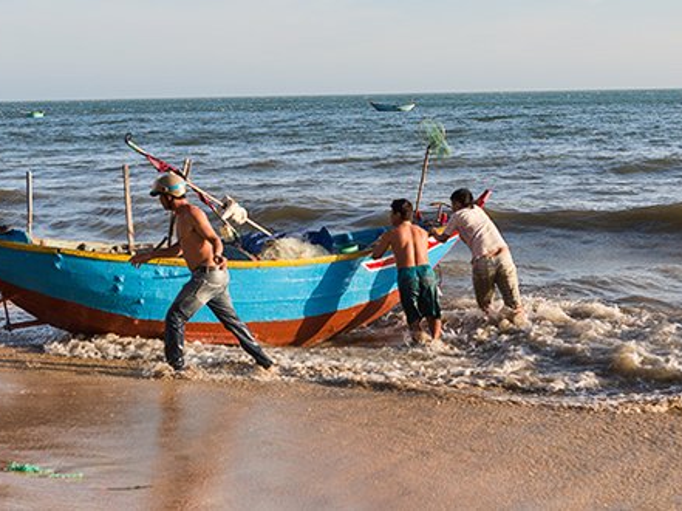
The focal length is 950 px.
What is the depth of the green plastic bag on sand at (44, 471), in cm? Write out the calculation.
Edges: (6, 465), (83, 476)
True span ≈ 38.5 cm
Span in pixels = √((83 − 6)² + (476 − 465)²) = 78 px
Depth = focal length × true span / span in pixels = 950 × 38.5 / 78 = 468.9 cm
